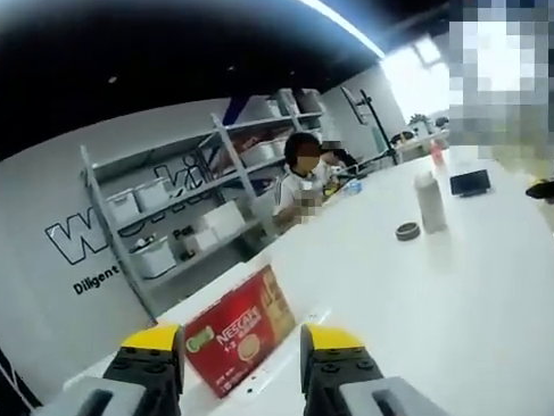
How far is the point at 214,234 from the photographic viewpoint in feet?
7.603

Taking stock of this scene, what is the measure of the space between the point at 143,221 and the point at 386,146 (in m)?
2.616

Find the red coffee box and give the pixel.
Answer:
[238, 329]

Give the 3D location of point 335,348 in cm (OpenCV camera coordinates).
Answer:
(2.5, 5.5, 8.3)

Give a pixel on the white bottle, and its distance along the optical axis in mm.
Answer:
[428, 202], 583 mm

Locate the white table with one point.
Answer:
(463, 306)

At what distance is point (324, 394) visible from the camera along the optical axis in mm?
57

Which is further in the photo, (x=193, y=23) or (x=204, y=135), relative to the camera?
(x=204, y=135)

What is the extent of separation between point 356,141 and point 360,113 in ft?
12.393

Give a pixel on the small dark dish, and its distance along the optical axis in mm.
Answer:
(407, 231), 648 mm

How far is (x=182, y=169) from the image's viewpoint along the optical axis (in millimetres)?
2782

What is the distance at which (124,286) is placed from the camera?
6.591ft

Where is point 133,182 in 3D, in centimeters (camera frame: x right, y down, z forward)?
(-156.7, -29.9, 230.2)

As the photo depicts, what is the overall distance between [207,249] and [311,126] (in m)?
3.634

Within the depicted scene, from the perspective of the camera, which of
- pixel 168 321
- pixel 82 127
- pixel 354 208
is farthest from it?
pixel 82 127

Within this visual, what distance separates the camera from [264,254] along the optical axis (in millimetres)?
1144

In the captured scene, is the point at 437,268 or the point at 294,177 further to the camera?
the point at 294,177

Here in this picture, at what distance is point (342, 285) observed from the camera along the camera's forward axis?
582 millimetres

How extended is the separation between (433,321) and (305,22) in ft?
11.135

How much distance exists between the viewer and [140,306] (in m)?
2.069

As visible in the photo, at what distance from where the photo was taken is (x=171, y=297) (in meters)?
2.270
